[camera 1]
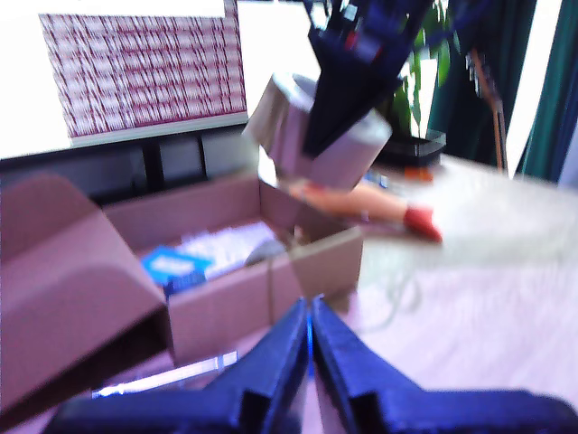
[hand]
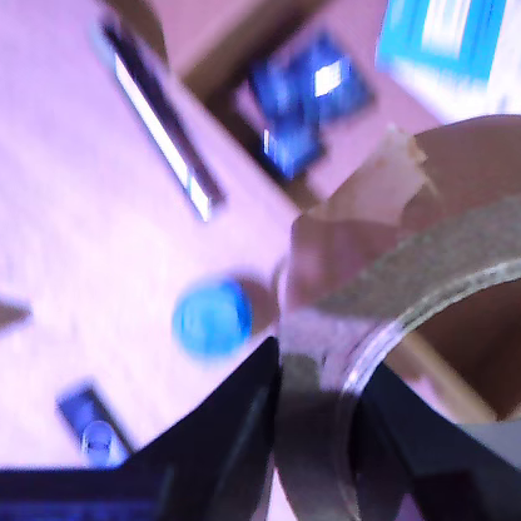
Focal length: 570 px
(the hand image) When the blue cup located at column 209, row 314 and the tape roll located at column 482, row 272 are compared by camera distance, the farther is the blue cup.
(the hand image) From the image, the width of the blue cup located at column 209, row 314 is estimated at 3.6cm.
